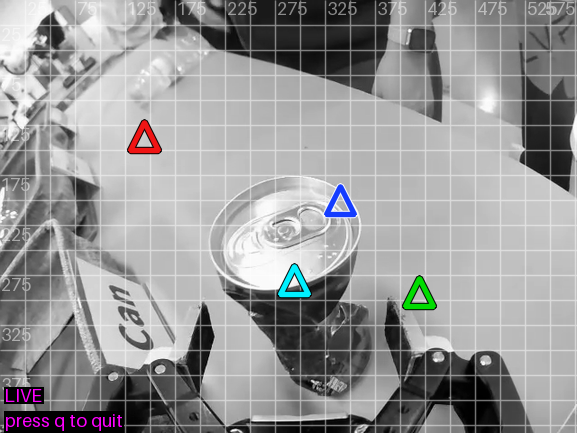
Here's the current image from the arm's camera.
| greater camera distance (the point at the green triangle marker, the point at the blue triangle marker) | the point at the green triangle marker |
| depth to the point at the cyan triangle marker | 9.5 cm |
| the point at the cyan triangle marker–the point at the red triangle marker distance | 44.6 cm |
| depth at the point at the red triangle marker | 45.3 cm |
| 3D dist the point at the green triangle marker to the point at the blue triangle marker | 11.7 cm |
